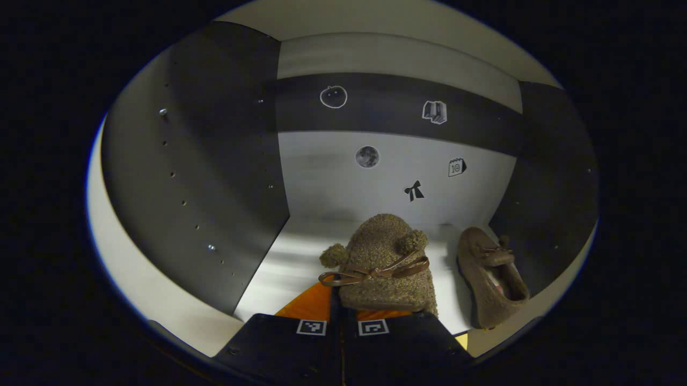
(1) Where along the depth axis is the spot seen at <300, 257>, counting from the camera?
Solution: That's 267 mm.
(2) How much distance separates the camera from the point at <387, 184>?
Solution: Around 301 mm.
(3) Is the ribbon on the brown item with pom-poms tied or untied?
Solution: Tied in a bow
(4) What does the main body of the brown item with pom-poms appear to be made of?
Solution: It appears to be made of a fuzzy, fleece-like fabric.
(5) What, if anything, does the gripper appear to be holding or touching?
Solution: The gripper appears to be touching or holding a brown, slipper-like item between its orange fingers.
